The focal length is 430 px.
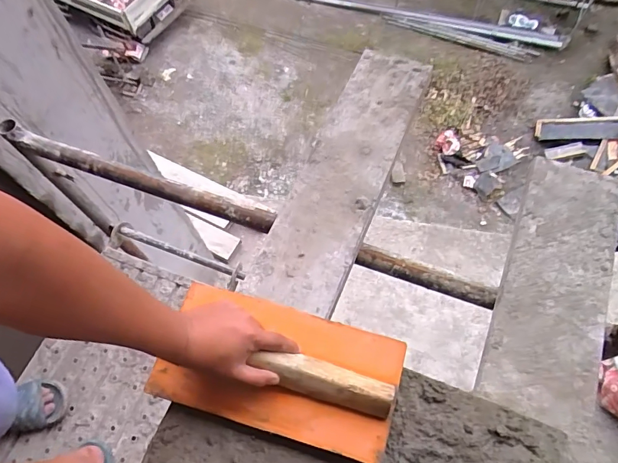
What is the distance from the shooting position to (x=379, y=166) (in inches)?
30.57

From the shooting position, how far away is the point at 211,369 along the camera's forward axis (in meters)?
0.521

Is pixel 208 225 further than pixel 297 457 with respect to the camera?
Yes

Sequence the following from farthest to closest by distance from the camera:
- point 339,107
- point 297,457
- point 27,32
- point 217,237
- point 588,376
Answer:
point 217,237 → point 27,32 → point 339,107 → point 588,376 → point 297,457

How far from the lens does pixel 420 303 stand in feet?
7.369

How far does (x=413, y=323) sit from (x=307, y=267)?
1.720 metres

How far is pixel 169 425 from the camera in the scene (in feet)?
1.877

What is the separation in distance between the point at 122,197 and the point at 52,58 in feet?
1.663

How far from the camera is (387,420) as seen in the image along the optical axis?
546mm

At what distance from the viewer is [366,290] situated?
227.7 cm

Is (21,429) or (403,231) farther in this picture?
(403,231)

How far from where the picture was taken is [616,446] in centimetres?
201.2

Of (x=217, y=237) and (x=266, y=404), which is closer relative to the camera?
(x=266, y=404)

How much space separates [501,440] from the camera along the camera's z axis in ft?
1.807

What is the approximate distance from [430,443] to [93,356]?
88.4cm

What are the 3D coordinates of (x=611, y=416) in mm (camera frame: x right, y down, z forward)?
(1479, 904, 2086)

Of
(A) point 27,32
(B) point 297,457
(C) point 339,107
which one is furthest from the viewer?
(A) point 27,32

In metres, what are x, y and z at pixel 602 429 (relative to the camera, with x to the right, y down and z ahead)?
(1.439, 0.967, 2.091)

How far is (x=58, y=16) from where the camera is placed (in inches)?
42.21

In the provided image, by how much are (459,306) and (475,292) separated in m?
1.630

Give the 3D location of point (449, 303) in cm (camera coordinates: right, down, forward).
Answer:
(73.8, 37.7, 224.6)

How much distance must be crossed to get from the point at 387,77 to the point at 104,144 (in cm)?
88.6

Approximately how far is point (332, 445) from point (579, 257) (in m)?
0.491
